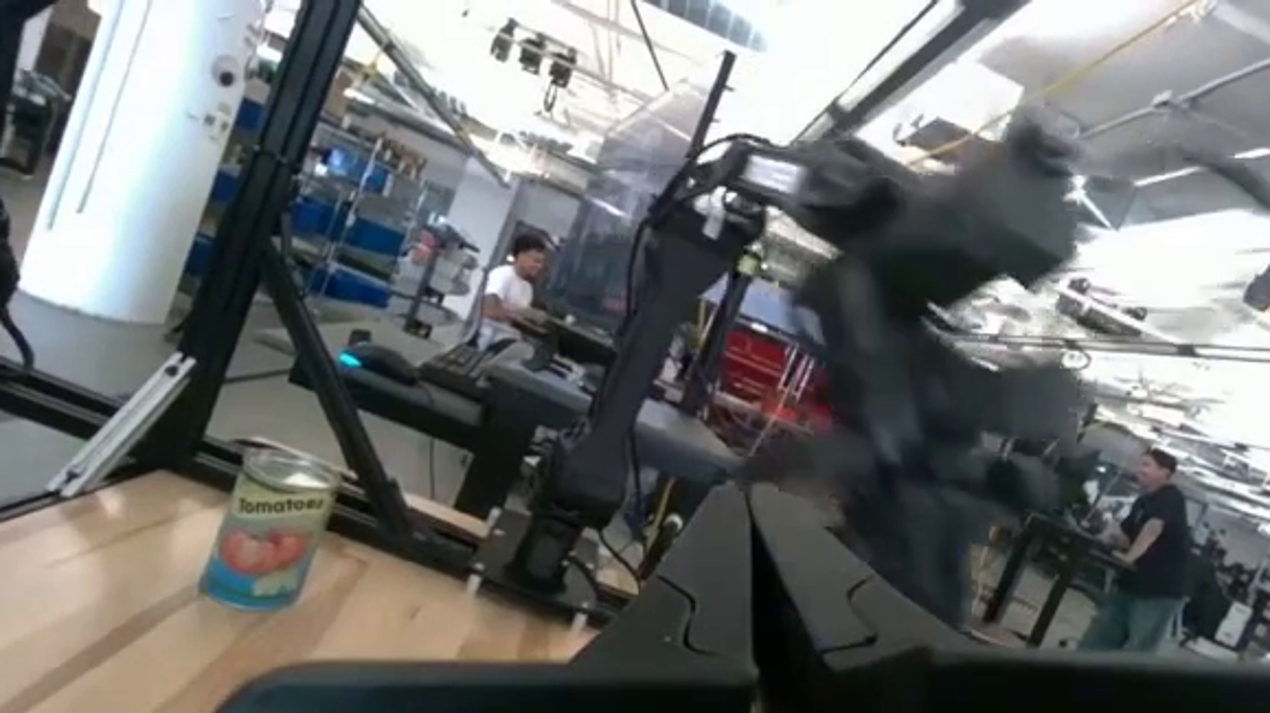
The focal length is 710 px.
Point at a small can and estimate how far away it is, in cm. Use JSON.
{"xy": [288, 483], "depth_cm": 50.2}
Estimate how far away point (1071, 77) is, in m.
3.530
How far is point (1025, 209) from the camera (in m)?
0.302
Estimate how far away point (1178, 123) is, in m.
3.511
